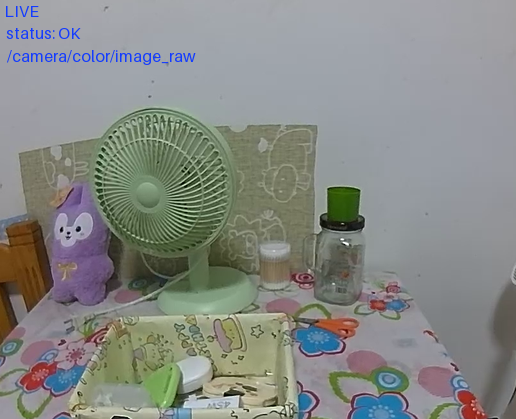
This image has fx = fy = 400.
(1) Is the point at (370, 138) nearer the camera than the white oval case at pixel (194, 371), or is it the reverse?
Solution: the white oval case at pixel (194, 371)
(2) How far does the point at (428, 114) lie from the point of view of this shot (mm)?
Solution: 700 mm
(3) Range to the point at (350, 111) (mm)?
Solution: 705 mm
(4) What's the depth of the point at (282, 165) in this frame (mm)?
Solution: 732 mm
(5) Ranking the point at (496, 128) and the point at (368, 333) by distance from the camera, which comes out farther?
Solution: the point at (496, 128)
